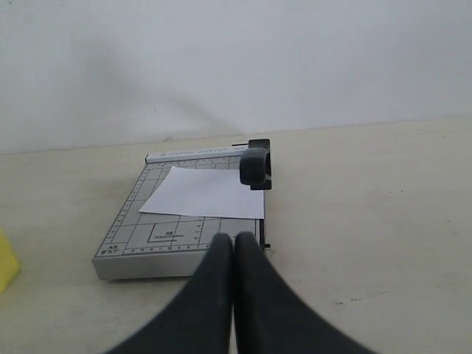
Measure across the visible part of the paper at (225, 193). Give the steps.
Actual size ≈ 14.6 cm
Edge pixels: (156, 190), (263, 195)
Size in the image = √((263 - 156)² + (195 - 190)²) = 107 px
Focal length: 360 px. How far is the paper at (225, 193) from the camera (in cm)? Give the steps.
Distance = focal length × actual size / size in the image = 360 × 14.6 / 107 = 49.1 cm
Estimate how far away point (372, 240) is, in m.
0.408
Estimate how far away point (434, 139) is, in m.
0.588
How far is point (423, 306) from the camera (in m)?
0.327
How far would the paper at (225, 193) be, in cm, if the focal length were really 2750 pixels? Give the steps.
Distance = focal length × actual size / size in the image = 2750 × 14.6 / 107 = 375.2 cm
